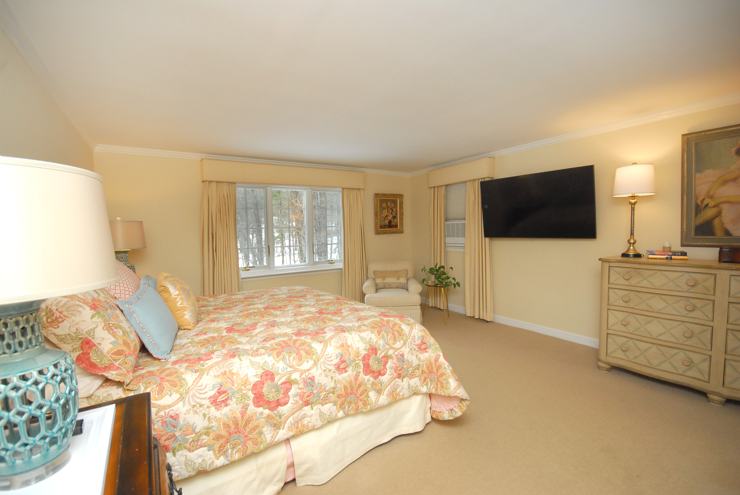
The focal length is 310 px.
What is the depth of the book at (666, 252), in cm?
282.2
